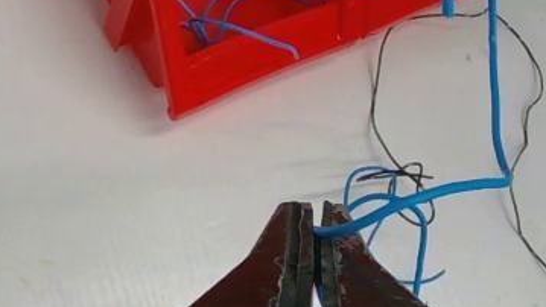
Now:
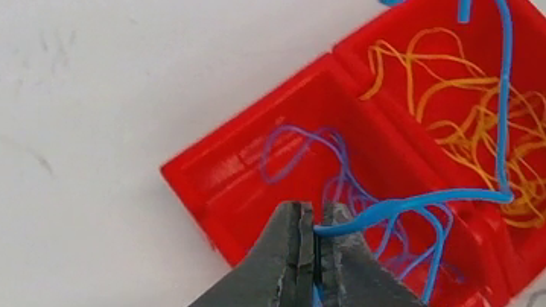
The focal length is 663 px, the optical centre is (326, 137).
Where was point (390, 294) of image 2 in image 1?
on the gripper
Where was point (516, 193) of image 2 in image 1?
out of view
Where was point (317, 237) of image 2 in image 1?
on the gripper
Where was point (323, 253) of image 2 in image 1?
on the gripper
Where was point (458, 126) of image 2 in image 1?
out of view
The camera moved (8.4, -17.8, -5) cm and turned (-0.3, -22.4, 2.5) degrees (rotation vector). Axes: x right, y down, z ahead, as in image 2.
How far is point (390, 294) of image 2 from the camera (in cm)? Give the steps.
Same point in image 1: it moves with the camera, so can't triangulate
Depth ≈ 9.1 cm
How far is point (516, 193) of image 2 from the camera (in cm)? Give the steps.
Same point in image 1: out of view, so can't triangulate
Depth ≈ 42.0 cm
